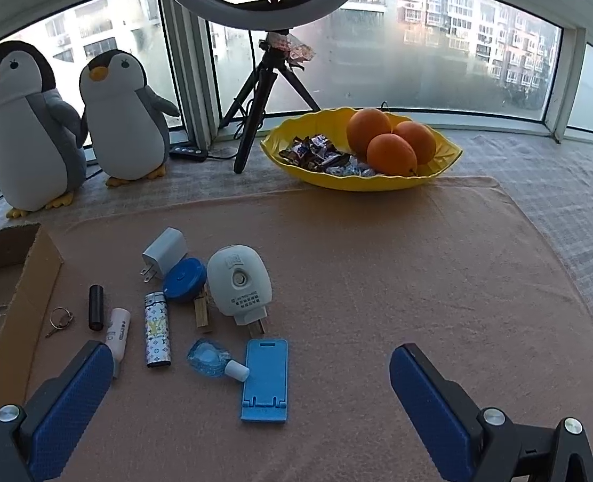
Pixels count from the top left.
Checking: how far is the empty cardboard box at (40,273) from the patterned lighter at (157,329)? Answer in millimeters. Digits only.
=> 166
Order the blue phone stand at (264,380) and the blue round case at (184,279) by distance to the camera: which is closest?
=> blue phone stand
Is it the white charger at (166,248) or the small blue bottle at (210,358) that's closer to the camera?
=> small blue bottle
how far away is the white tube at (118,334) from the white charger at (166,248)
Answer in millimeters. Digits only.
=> 103
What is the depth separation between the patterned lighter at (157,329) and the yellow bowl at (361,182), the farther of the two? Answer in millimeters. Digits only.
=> 107
